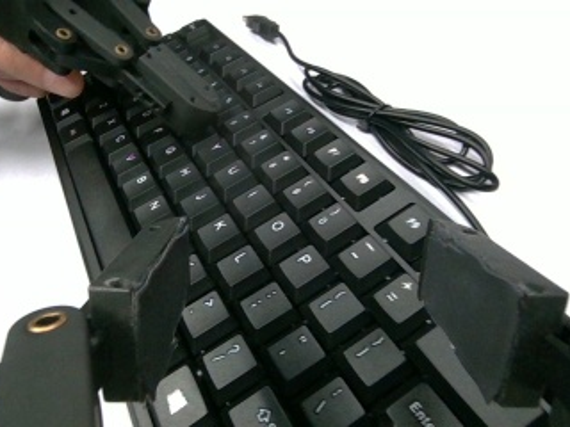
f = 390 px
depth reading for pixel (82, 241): 168 mm
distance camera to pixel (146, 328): 66 mm
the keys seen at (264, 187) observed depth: 171 mm
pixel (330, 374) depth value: 118 mm
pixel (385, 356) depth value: 116 mm
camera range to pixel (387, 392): 113 mm
